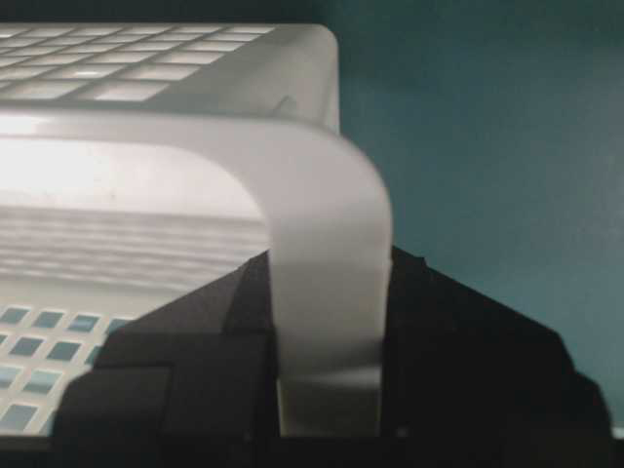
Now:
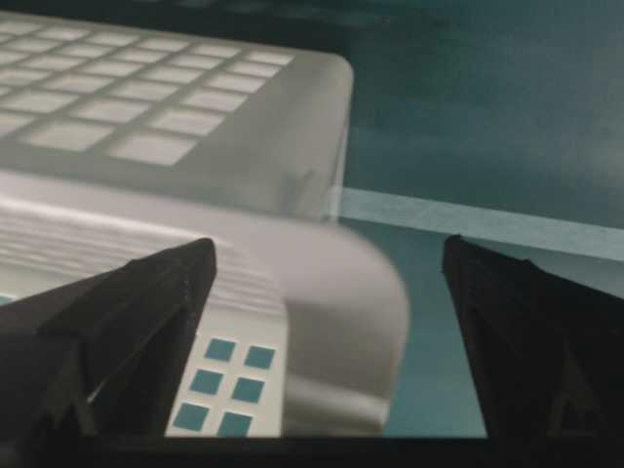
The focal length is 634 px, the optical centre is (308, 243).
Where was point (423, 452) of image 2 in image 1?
on the gripper
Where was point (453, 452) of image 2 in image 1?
on the gripper
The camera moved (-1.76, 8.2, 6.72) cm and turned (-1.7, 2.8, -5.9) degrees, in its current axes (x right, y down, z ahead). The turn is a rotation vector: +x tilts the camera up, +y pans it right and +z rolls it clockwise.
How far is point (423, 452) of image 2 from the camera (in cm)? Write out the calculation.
Match in image 1: it moves with the camera, so can't triangulate
Depth ≈ 7.1 cm
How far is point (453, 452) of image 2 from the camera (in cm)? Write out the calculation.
Match in image 1: it moves with the camera, so can't triangulate
Depth ≈ 7.1 cm
